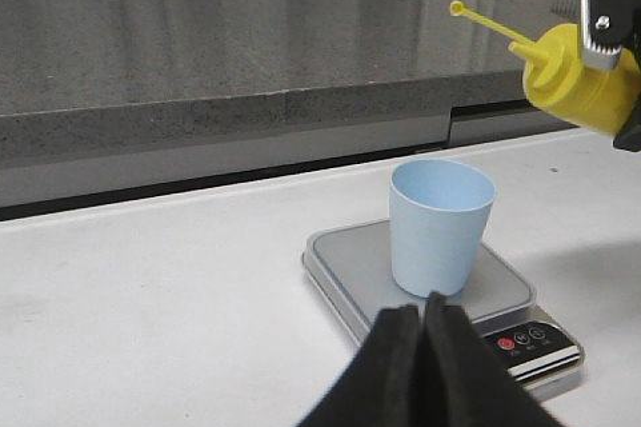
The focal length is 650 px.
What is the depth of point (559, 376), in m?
0.449
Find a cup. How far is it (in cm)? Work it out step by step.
Pixel: (423, 227)
Edge pixels: (391, 228), (483, 228)
Apparent size = 483 − 391 = 92 px
Actual size ≈ 6.4 cm
Depth = focal length × actual size / apparent size = 650 × 6.4 / 92 = 45.2 cm
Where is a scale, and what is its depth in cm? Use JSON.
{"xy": [345, 260], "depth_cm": 50.2}
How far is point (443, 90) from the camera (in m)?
0.738
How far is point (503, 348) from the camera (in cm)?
45.6
